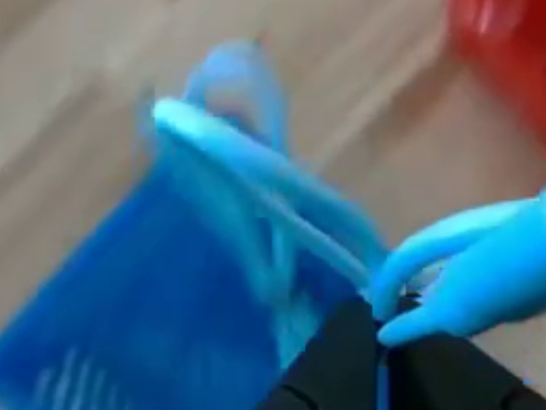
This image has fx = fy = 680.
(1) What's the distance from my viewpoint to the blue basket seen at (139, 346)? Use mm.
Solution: approx. 261 millimeters
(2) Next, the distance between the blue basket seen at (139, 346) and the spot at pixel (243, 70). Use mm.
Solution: approx. 117 millimeters
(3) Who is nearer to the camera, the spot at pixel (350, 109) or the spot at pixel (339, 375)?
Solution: the spot at pixel (339, 375)
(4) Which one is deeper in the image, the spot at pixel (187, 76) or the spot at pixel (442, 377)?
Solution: the spot at pixel (187, 76)
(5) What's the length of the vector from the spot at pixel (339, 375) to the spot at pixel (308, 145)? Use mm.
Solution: approx. 209 millimeters
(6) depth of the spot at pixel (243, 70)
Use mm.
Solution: approx. 278 millimeters
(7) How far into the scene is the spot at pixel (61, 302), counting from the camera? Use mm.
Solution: approx. 243 millimeters
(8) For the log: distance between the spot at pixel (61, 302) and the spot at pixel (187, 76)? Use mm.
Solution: approx. 101 millimeters
